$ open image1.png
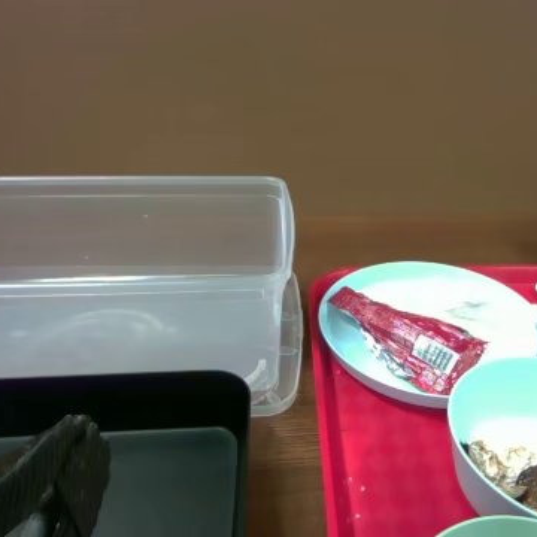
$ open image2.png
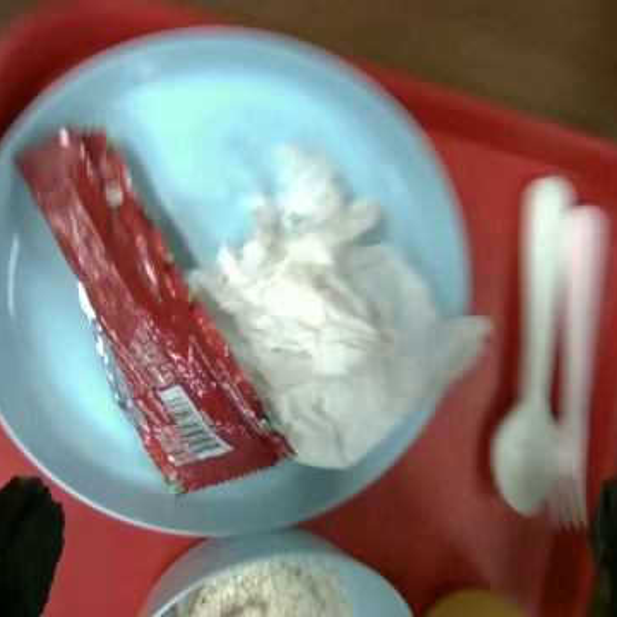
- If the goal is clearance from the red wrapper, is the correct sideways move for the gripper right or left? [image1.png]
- Left
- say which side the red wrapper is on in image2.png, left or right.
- Left
